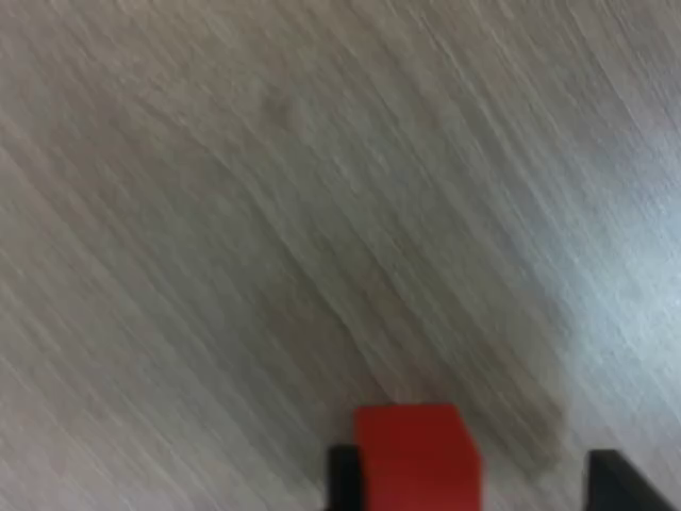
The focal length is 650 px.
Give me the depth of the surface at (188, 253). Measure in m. 0.154
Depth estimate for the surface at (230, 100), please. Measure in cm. 14.6
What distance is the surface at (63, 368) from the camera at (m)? 0.160
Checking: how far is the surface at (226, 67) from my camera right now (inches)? 5.7
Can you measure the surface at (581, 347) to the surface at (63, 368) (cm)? 12.7
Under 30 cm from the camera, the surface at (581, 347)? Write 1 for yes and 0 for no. 1
